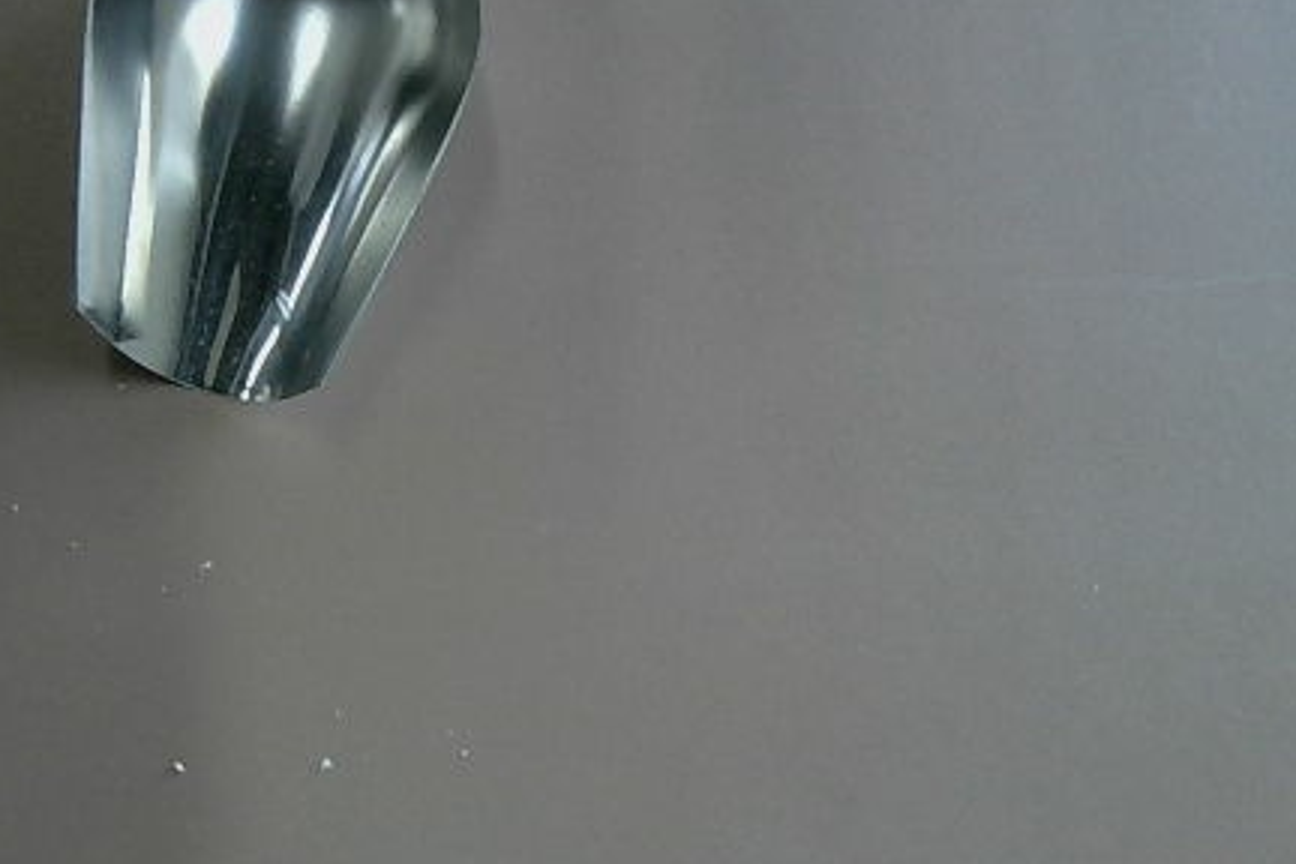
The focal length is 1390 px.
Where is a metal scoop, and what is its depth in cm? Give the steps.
Position in the image: (280, 103)
Edges: (84, 36), (476, 57)
Apparent size = sqrt((476 - 84)^2 + (57 - 36)^2) = 393 px
Actual size: about 9.8 cm
Depth = focal length * actual size / apparent size = 1390 * 9.8 / 393 = 34.7 cm
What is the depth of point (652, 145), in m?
0.39
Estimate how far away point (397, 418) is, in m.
0.39
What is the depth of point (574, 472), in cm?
38.8
